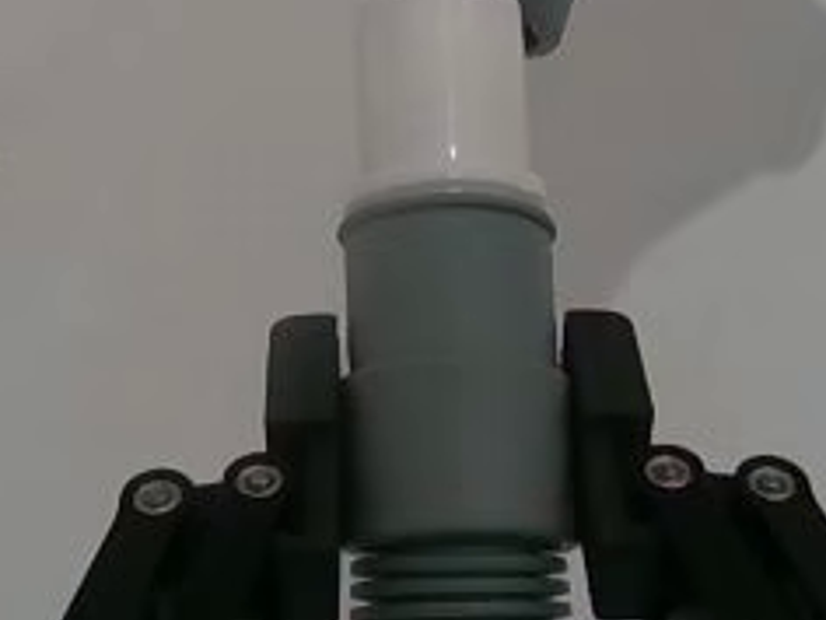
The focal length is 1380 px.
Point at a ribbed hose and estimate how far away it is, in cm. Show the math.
Location: (425, 600)
Opposite edges: (355, 598), (565, 598)
Size in pixels = 565 − 355 = 210 px
Real size ≈ 2.1 cm
Distance from the camera = focal length × real size ÷ size in pixels = 1380 × 2.1 ÷ 210 = 13.8 cm
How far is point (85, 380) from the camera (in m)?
0.279
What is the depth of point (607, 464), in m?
0.141
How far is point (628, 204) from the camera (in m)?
0.258
